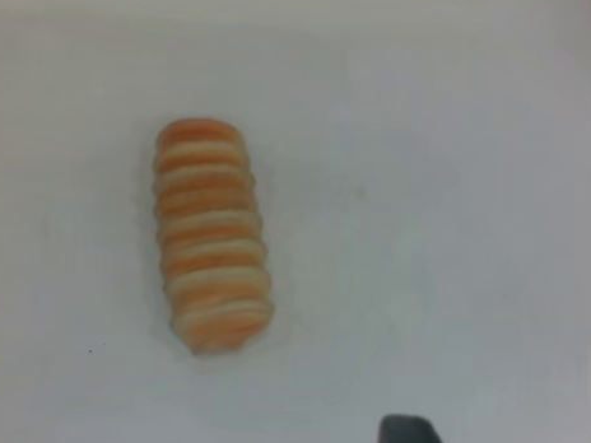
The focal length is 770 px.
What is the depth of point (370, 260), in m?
0.490
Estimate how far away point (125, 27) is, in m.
0.529
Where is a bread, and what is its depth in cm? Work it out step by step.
Position in the image: (212, 236)
Edge pixels: (195, 119), (225, 350)
Apparent size = √((225 − 195)² + (350 − 119)²) = 233 px
Real size ≈ 14.2 cm
Depth = focal length × real size ÷ apparent size = 770 × 14.2 ÷ 233 = 46.9 cm
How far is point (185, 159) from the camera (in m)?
0.457
